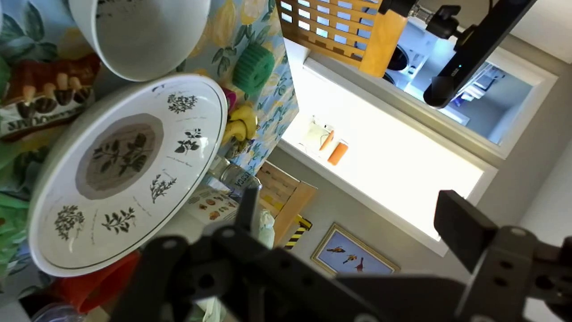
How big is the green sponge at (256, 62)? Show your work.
Actual size ≈ 9.2 cm
Edges: (240, 89), (266, 48)
Apparent size = sqrt((266 - 240)^2 + (89 - 48)^2) = 49 px
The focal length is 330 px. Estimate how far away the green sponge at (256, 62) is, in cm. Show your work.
Distance = focal length * actual size / apparent size = 330 * 9.2 / 49 = 62.0 cm
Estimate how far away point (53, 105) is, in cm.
32.2
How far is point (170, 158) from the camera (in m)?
0.565
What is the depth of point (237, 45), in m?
0.580
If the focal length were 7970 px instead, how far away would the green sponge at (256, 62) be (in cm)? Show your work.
Distance = focal length * actual size / apparent size = 7970 * 9.2 / 49 = 1496.4 cm
